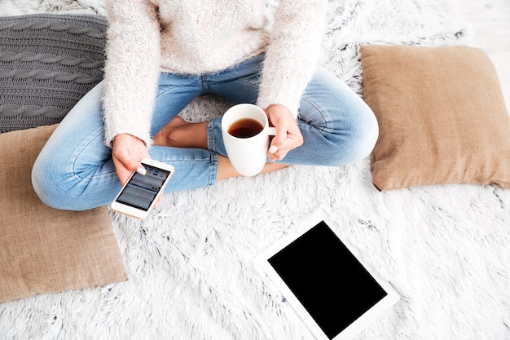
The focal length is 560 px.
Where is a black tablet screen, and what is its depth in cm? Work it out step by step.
Pixel: (327, 279)
Edges: (292, 241), (360, 315)
Apparent size = √((360 - 292)² + (315 - 241)²) = 100 px
Real size ≈ 22.2 cm
Depth = focal length × real size / apparent size = 560 × 22.2 / 100 = 124.3 cm
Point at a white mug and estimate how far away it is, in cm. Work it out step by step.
Pixel: (246, 143)
Edges: (242, 103), (251, 175)
Apparent size = √((251 - 242)² + (175 - 103)²) = 73 px
Real size ≈ 13.5 cm
Depth = focal length × real size / apparent size = 560 × 13.5 / 73 = 103.6 cm
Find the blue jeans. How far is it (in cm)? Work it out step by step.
Pixel: (93, 162)
Edges: (34, 165), (369, 108)
Apparent size = √((369 - 34)² + (165 - 108)²) = 340 px
Real size ≈ 72.8 cm
Depth = focal length × real size / apparent size = 560 × 72.8 / 340 = 119.9 cm
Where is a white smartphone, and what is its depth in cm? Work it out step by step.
Pixel: (142, 189)
Edges: (121, 213), (165, 164)
Apparent size = √((165 - 121)² + (213 - 164)²) = 66 px
Real size ≈ 12.6 cm
Depth = focal length × real size / apparent size = 560 × 12.6 / 66 = 106.9 cm
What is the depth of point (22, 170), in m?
1.20
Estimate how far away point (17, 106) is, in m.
1.26
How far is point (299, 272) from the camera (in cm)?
124.5
